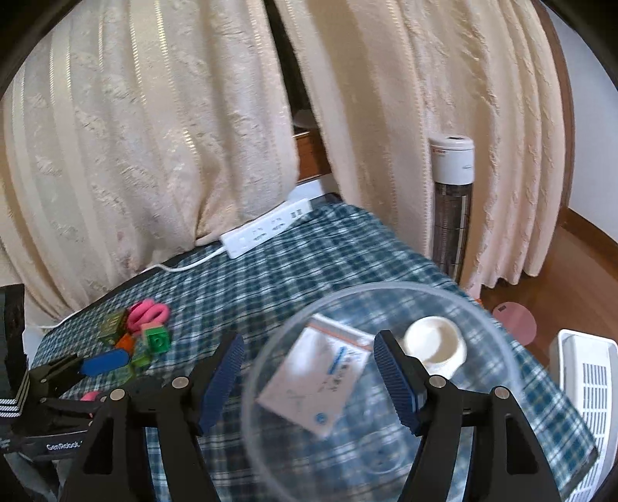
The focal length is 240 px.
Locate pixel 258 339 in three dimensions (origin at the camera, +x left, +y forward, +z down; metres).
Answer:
(0.059, 0.262, 0.078)

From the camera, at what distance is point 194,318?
325 mm

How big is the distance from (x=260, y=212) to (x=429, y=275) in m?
0.304

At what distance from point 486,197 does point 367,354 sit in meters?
0.692

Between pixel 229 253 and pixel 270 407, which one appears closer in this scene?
pixel 270 407

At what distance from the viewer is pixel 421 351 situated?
0.181 metres

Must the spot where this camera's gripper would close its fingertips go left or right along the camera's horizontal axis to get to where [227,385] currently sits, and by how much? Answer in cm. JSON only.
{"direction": "left", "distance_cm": 3.5}

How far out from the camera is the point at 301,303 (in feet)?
0.959

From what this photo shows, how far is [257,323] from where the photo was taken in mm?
284

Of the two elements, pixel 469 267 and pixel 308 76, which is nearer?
pixel 308 76

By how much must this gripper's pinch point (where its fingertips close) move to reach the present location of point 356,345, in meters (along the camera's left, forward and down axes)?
(-0.039, 0.071, 0.029)

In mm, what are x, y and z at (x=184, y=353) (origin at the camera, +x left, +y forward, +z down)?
(167, 271, 108)

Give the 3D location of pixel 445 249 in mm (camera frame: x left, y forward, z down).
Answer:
(-375, 583, -61)

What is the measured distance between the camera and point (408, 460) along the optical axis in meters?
0.126

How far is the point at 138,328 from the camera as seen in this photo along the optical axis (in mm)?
308

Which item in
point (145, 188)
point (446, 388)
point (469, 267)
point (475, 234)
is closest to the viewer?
point (446, 388)

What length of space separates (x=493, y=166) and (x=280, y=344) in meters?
0.725

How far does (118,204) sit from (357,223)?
0.523m

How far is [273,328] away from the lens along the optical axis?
27.0 centimetres

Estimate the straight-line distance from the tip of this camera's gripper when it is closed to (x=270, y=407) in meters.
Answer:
0.086

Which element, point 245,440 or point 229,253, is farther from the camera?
point 229,253

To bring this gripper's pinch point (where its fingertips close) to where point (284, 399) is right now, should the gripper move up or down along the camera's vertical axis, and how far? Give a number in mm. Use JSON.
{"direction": "down", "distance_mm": 65}

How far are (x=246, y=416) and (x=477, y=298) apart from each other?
111.4 cm

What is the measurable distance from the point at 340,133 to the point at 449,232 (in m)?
0.368

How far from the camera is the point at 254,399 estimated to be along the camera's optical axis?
17.3cm

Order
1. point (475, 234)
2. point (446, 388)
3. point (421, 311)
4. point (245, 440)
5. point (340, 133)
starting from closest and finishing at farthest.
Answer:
point (446, 388) < point (245, 440) < point (421, 311) < point (340, 133) < point (475, 234)

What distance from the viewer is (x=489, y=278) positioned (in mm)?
934
